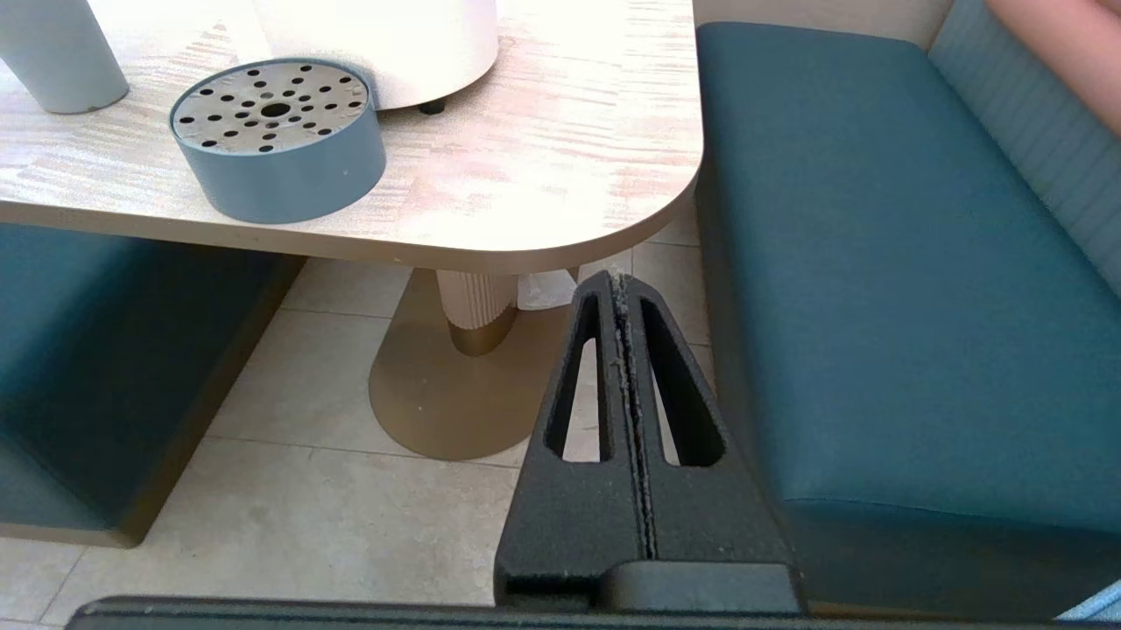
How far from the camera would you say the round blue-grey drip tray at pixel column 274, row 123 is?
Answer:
Roughly 33.8 centimetres.
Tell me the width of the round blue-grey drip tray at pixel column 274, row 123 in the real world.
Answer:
Maybe 11.0 centimetres.
